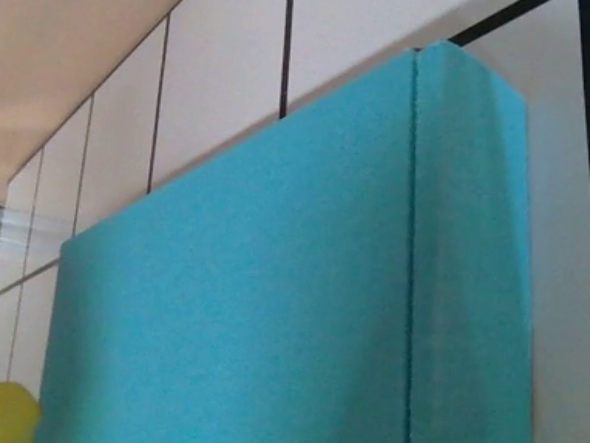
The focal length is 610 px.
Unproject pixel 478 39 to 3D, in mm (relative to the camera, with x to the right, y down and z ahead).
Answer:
(41, -40, 137)

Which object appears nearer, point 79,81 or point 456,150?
point 456,150

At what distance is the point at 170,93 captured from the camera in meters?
0.277

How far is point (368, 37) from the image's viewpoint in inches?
6.68

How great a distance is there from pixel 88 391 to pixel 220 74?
0.124m

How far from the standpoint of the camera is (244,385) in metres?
0.127

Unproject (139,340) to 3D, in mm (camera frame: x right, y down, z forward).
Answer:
(-44, 34, 173)

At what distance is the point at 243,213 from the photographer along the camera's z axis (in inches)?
5.66

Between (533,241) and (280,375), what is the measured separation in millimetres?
55

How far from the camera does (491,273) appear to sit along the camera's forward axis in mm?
104

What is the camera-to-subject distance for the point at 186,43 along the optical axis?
27.6cm

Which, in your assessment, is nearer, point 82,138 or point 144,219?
point 144,219

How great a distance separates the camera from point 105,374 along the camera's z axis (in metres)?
0.187

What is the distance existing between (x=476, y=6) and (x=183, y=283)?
97 millimetres

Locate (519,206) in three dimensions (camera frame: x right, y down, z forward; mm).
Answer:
(42, -3, 113)

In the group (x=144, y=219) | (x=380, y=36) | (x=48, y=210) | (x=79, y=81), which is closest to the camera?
(x=380, y=36)

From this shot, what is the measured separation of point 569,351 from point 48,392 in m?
0.189

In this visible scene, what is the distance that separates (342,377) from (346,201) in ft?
0.107

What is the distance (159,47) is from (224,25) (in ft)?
0.216

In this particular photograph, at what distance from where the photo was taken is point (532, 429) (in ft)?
0.336

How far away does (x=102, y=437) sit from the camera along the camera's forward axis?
0.179m

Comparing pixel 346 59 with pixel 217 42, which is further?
pixel 217 42

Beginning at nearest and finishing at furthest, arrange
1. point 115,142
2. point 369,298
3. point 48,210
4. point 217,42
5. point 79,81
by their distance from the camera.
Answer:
point 369,298
point 217,42
point 115,142
point 79,81
point 48,210
